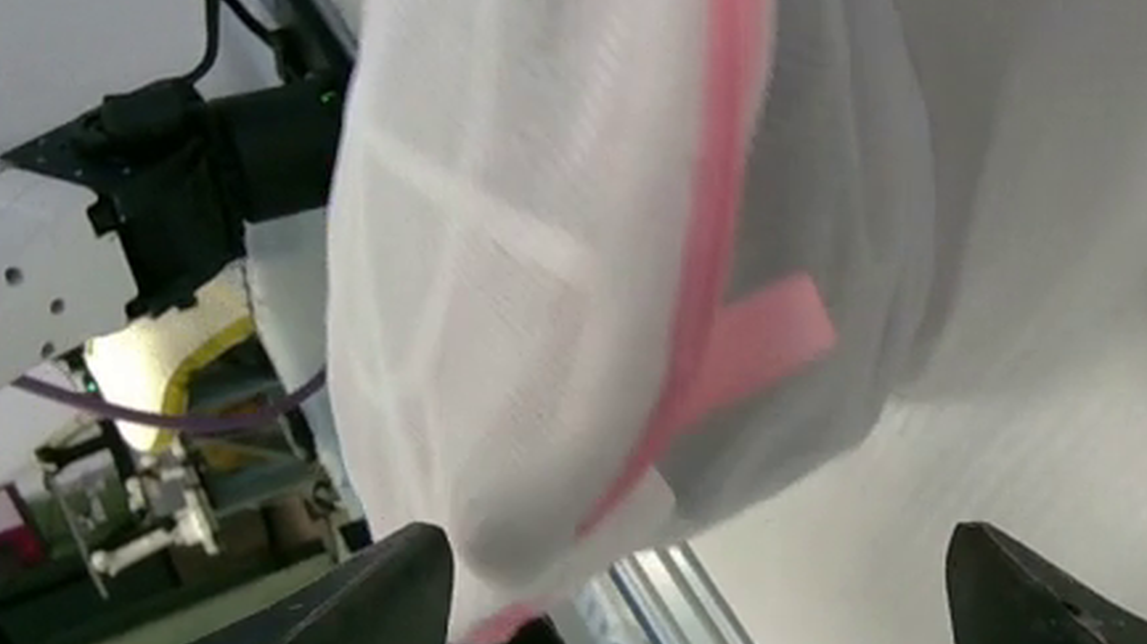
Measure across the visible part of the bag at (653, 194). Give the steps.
Actual size ≈ 11.5 cm
Opposite edges: (335, 194), (931, 194)
Size in pixels = 931 − 335 = 596 px
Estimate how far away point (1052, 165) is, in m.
0.187
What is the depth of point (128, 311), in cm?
45.6
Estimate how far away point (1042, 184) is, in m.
0.191
